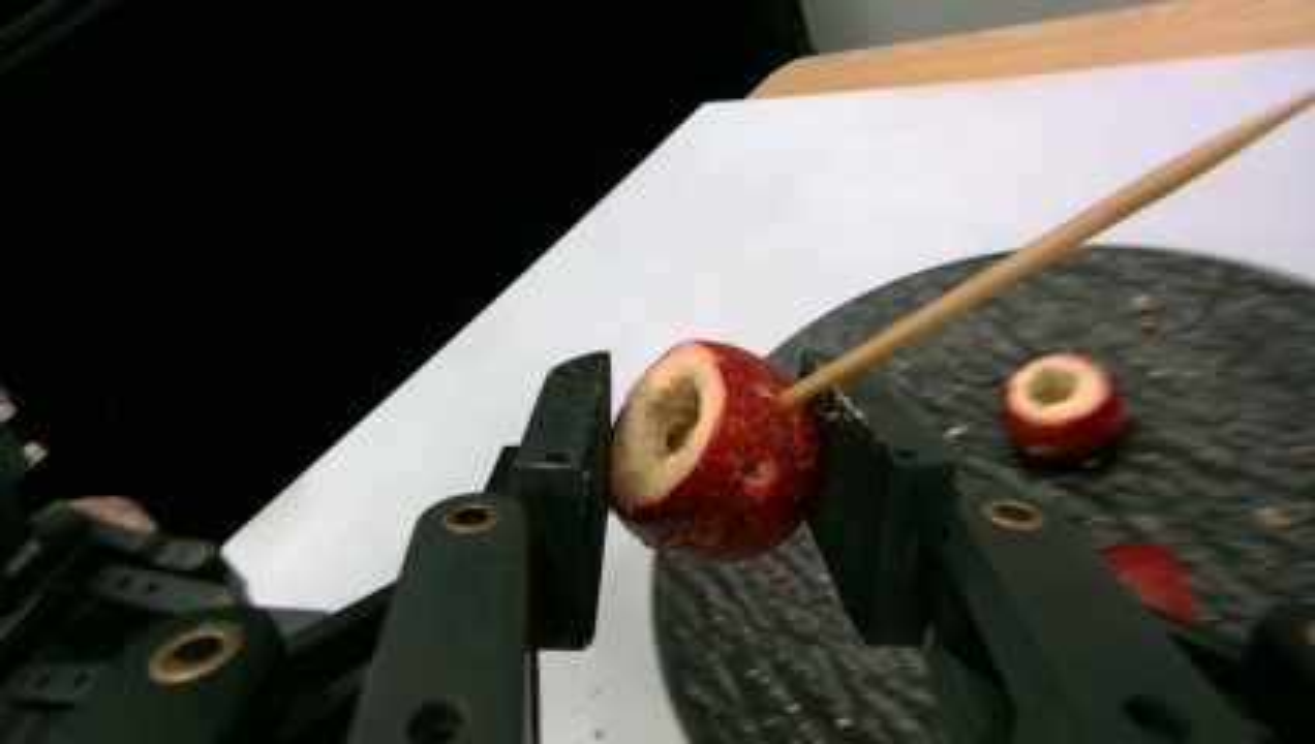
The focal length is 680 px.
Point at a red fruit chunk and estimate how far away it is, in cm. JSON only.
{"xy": [714, 454], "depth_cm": 8.5}
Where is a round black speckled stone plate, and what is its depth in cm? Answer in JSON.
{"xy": [1192, 320], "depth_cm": 19.3}
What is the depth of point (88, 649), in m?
0.192
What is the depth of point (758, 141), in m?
0.483
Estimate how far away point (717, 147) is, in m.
0.516
